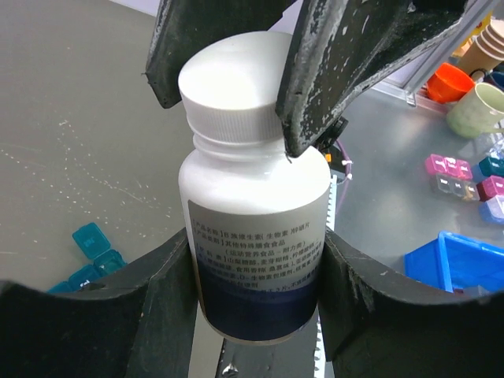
Compute the depth of the orange bowl in camera coordinates. Roughly is fine.
28in.

Compute the depth of the bottle at x=254, y=202 in camera coordinates. Roughly is fine.
3in.

Can the hand, opened 2.4in, get around the orange bowl?
No.

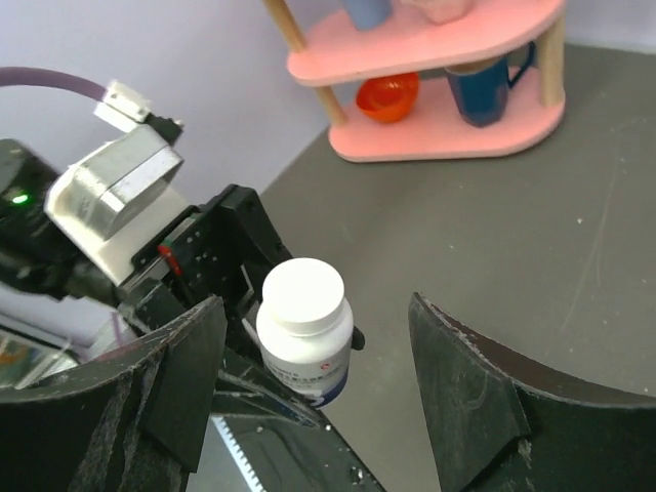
Compute the depth of the round white cap in camera coordinates. Roughly is fine.
8in.

Compute the depth of the orange bowl in camera coordinates. Roughly is fine.
28in.

Can the hand, opened 3in, get around the round white cap?
Yes.

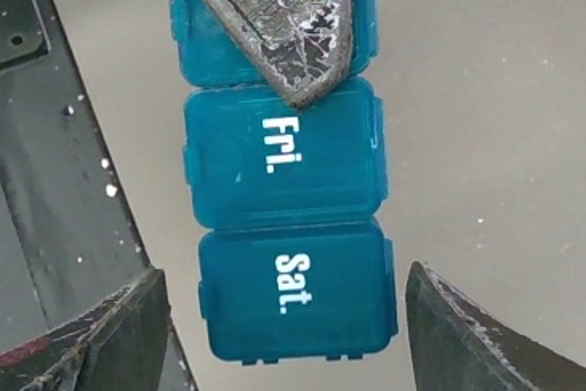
Compute the depth of the pill box at x=306, y=292 in camera coordinates. Roughly is fine.
5in.

Can the hand, opened 2.3in, get around the pill box at x=306, y=292?
Yes.

